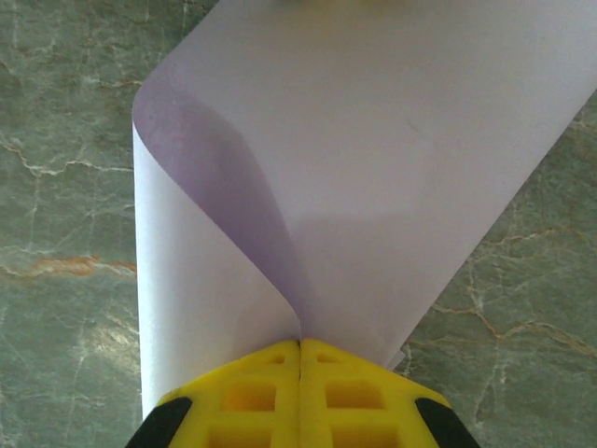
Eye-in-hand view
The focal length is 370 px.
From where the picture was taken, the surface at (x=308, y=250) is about 0.097 m away.
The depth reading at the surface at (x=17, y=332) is 0.108 m.
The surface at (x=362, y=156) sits 0.098 m from the camera.
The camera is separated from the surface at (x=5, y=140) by 0.113 m.
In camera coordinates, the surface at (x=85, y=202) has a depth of 0.109 m.
